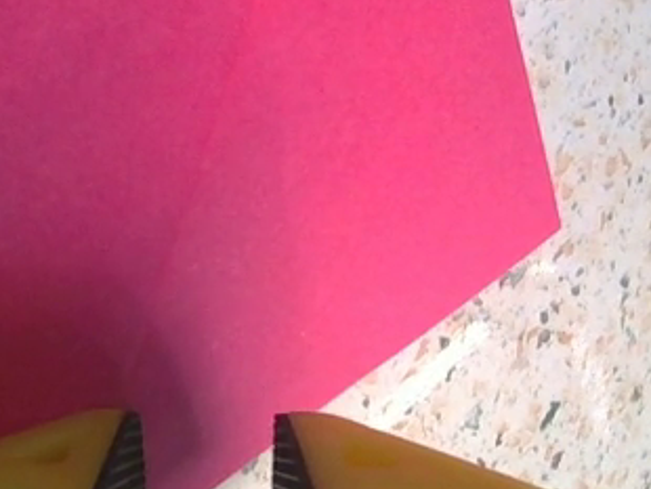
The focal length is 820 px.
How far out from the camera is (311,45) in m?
0.100

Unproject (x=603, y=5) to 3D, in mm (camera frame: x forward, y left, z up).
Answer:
(136, -44, 39)

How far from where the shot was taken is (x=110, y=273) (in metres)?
0.089

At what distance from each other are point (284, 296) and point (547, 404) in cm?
6.2

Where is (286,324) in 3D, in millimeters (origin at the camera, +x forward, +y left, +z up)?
(107, 5, -10)

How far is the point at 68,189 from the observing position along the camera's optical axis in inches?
3.28

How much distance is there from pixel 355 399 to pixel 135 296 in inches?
1.56

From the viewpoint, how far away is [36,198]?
0.081m

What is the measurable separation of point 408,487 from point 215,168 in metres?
0.041

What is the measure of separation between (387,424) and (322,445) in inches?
1.69

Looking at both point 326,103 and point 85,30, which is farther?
point 326,103

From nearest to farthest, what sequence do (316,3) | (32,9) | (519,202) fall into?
(32,9) → (316,3) → (519,202)

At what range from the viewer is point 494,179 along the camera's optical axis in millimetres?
127

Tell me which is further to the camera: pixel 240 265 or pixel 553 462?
pixel 553 462

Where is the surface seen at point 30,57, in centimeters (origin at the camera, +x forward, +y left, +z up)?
(7.7, 2.9, 1.9)

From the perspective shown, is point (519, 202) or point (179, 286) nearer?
point (179, 286)

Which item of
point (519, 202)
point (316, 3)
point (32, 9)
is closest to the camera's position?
point (32, 9)

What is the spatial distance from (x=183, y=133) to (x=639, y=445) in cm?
11.9

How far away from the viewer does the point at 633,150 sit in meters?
0.149

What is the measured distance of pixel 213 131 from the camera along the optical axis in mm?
93

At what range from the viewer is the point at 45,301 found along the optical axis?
0.084m

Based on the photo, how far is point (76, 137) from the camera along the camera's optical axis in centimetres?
8.3
